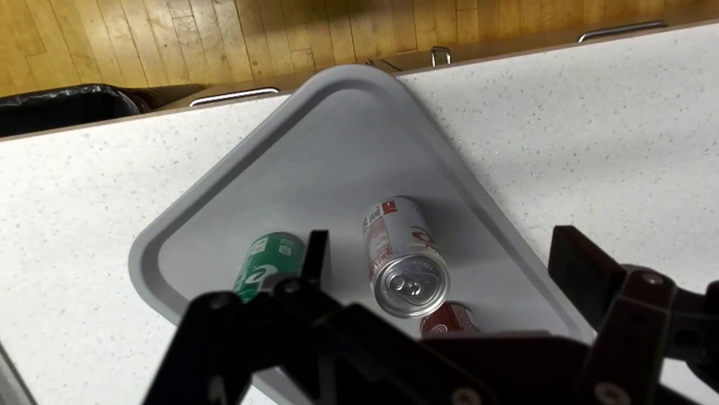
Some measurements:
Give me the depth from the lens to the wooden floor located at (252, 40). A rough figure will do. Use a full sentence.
From where the picture was taken, the wooden floor located at (252, 40) is about 113 cm away.
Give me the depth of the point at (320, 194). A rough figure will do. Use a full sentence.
From where the picture was taken, the point at (320, 194) is about 37 cm away.
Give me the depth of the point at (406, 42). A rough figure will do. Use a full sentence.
From where the picture was taken, the point at (406, 42) is about 115 cm away.
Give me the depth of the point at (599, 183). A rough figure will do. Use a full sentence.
From where the picture was taken, the point at (599, 183) is about 38 cm away.
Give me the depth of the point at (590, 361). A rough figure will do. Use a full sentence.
From where the picture was taken, the point at (590, 361) is about 8 cm away.
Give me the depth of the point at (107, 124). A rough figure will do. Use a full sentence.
From where the picture was taken, the point at (107, 124) is about 34 cm away.
